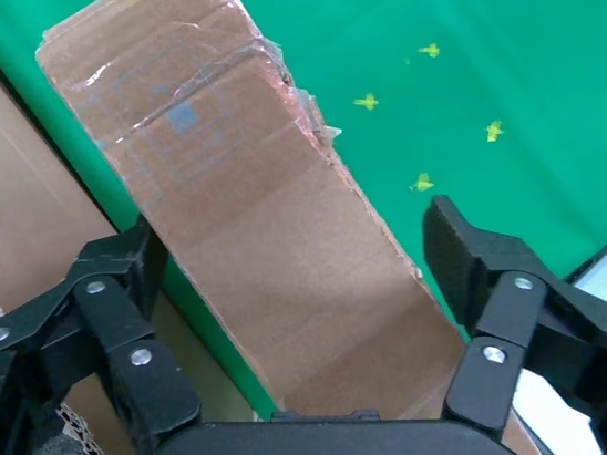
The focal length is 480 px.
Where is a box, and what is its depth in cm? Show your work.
Position in the image: (238, 168)
Opposite edges: (181, 266), (338, 157)
Size in pixels = √((338 - 181)² + (266 - 157)²) = 191 px
Real size ≈ 4.9 cm
Distance = focal length × real size / size in pixels = 480 × 4.9 / 191 = 12.3 cm
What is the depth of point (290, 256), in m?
0.125
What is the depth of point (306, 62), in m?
0.365
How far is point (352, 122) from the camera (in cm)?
37.2
